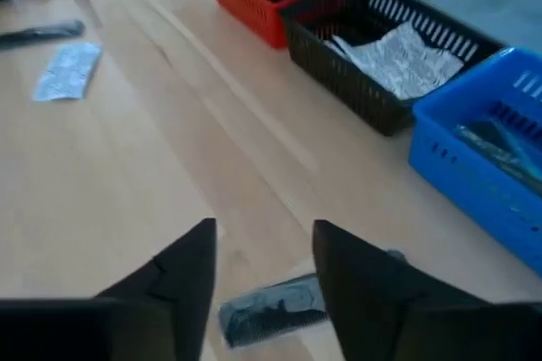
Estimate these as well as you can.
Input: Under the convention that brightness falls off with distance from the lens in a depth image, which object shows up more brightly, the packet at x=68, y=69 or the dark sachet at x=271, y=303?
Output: the dark sachet
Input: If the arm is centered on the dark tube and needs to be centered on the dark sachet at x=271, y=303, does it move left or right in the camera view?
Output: right
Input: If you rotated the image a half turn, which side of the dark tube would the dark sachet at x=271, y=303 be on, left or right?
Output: left
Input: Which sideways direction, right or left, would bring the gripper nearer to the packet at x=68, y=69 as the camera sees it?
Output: left
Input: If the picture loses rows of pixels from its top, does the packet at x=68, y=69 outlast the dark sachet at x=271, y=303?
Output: no
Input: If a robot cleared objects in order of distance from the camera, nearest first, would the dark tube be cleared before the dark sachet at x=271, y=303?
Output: no
